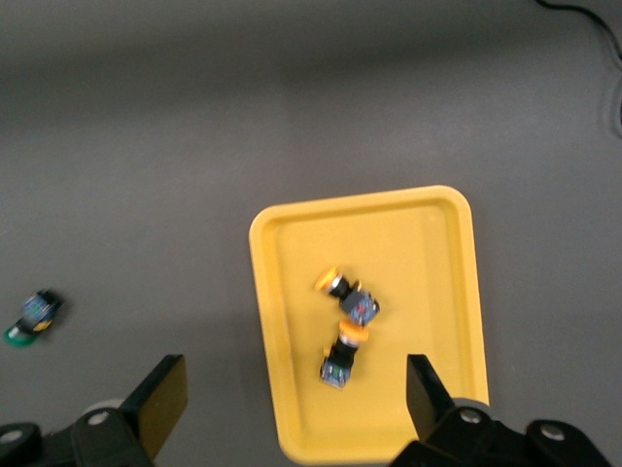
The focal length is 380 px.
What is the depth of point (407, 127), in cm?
46.1
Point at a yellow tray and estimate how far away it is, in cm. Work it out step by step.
Position in the image: (402, 240)
Edge pixels: (264, 342), (480, 314)
Size in pixels = sqrt((480 - 264)^2 + (342 - 314)^2) = 218 px
Actual size: about 26.5 cm
Depth = focal length * actual size / size in pixels = 380 * 26.5 / 218 = 46.2 cm
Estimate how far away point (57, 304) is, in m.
0.539
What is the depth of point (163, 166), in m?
0.508
